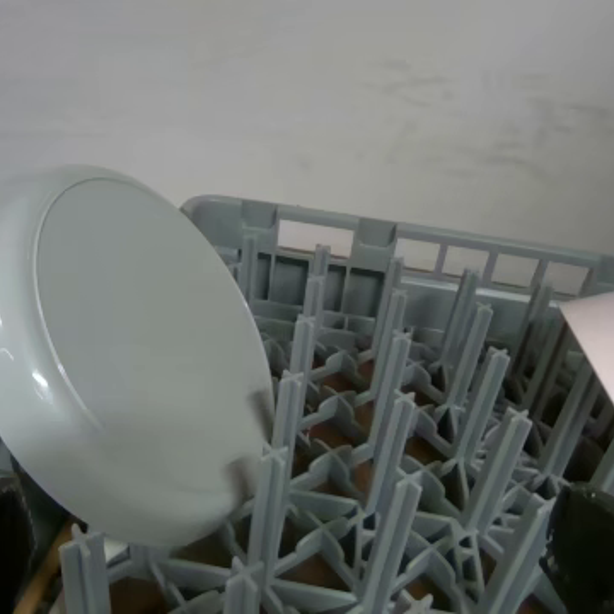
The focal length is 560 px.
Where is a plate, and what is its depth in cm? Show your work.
Location: (116, 359)
Edge pixels: (26, 177), (204, 534)
Span in the image = √((204 − 26)² + (534 − 177)²) = 399 px
True span ≈ 16.4 cm
Depth = focal length × true span / span in the image = 560 × 16.4 / 399 = 23.0 cm
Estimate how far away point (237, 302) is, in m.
0.320
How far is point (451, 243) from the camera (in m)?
0.438
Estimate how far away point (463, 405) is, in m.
0.385
